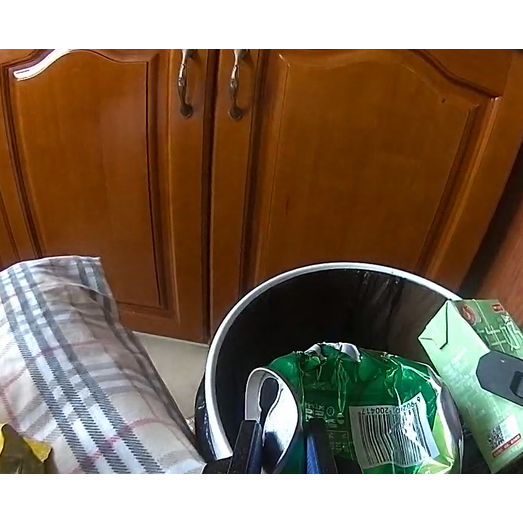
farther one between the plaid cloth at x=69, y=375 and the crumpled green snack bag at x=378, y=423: plaid cloth
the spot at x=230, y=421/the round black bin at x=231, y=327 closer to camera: spot at x=230, y=421
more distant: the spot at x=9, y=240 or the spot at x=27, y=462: spot at x=9, y=240
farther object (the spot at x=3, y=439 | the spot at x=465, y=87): spot at x=465, y=87
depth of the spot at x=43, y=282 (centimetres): 25.8
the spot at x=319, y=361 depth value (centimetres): 12.8
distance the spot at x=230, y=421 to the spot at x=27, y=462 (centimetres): 10.1
